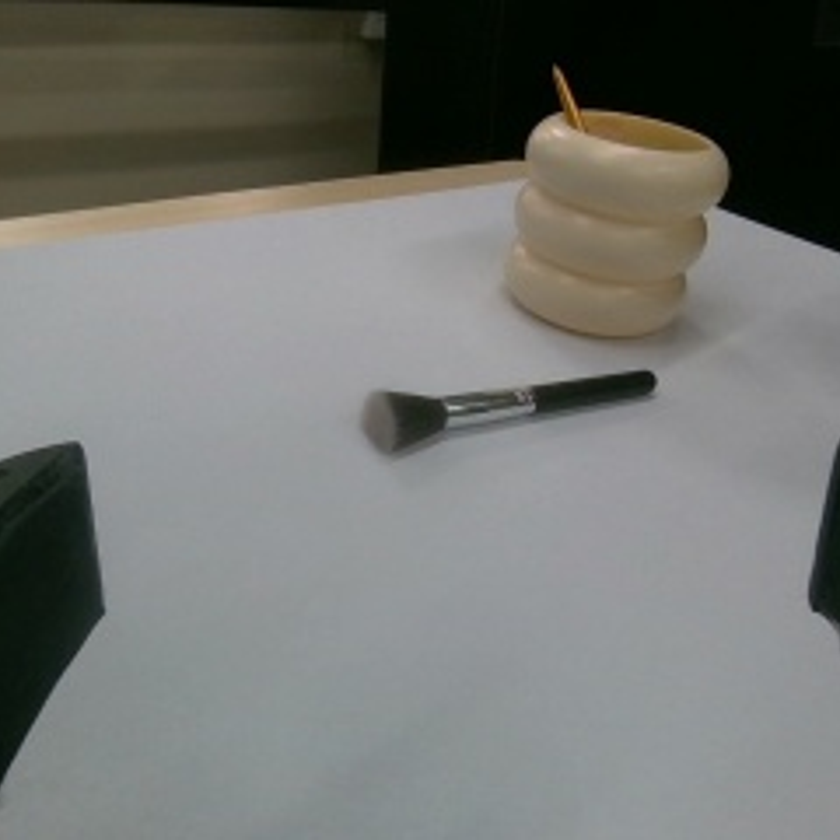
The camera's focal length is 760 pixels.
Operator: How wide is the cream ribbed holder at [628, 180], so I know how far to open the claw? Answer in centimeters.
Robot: 9.8
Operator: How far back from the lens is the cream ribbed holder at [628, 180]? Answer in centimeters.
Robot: 35.7
